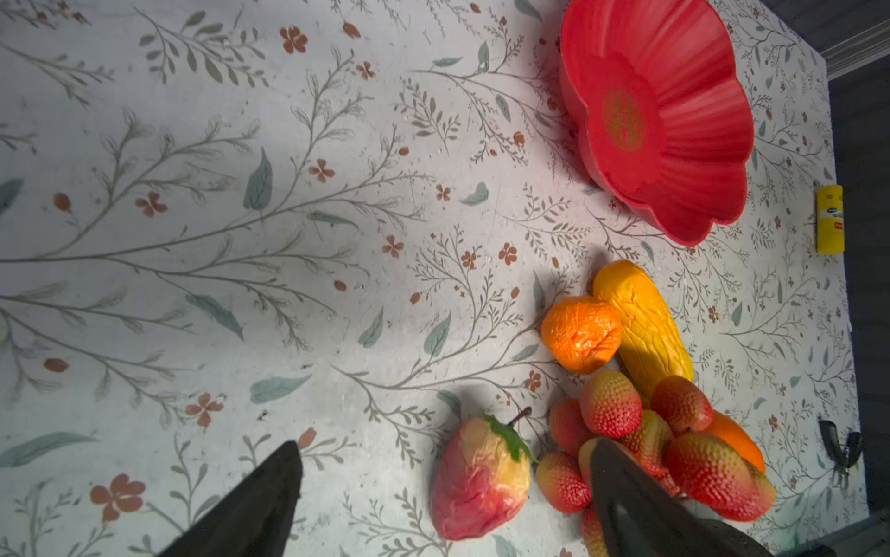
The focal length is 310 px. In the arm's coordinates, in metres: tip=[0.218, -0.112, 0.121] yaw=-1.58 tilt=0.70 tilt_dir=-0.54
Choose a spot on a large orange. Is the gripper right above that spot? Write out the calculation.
Large orange: pixel (582, 323)
Spot straight below the gripper: (371, 385)
Error right in the image ≈ 0.141 m
Error up in the image ≈ 0.036 m
Image right, in the arm's axes = (cos(yaw), sin(yaw)) = (cos(-1.58), sin(-1.58)) = (-0.009, -1.000)
Image up, in the arm's axes = (-sin(yaw), cos(yaw)) = (1.000, -0.009)
Move = error right × image right + error up × image up = 0.141 × (-0.009, -1.000) + 0.036 × (1.000, -0.009) = (0.035, -0.141) m
New position = tip + move = (0.218, -0.112) + (0.035, -0.141) = (0.253, -0.253) m
Length of the move = √(0.035² + (-0.141)²) = 0.145 m
Lined up (within 0.02 m)? 0.145 ≥ 0.02, so no
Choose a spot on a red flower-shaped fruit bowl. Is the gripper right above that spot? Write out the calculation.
Red flower-shaped fruit bowl: pixel (653, 95)
Spot straight below the gripper: (371, 385)
Error right in the image ≈ 0.297 m
Error up in the image ≈ 0.264 m
Image right, in the arm's axes = (cos(yaw), sin(yaw)) = (cos(-1.58), sin(-1.58)) = (-0.009, -1.000)
Image up, in the arm's axes = (-sin(yaw), cos(yaw)) = (1.000, -0.009)
Move = error right × image right + error up × image up = 0.297 × (-0.009, -1.000) + 0.264 × (1.000, -0.009) = (0.261, -0.299) m
New position = tip + move = (0.218, -0.112) + (0.261, -0.299) = (0.479, -0.411) m
Length of the move = √(0.261² + (-0.299)²) = 0.397 m
Lined up (within 0.02 m)? 0.397 ≥ 0.02, so no
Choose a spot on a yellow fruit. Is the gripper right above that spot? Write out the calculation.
Yellow fruit: pixel (653, 352)
Spot straight below the gripper: (371, 385)
Error right in the image ≈ 0.224 m
Error up in the image ≈ 0.013 m
Image right, in the arm's axes = (cos(yaw), sin(yaw)) = (cos(-1.58), sin(-1.58)) = (-0.009, -1.000)
Image up, in the arm's axes = (-sin(yaw), cos(yaw)) = (1.000, -0.009)
Move = error right × image right + error up × image up = 0.224 × (-0.009, -1.000) + 0.013 × (1.000, -0.009) = (0.011, -0.224) m
New position = tip + move = (0.218, -0.112) + (0.011, -0.224) = (0.229, -0.336) m
Length of the move = √(0.011² + (-0.224)²) = 0.224 m
Lined up (within 0.02 m)? 0.224 ≥ 0.02, so no
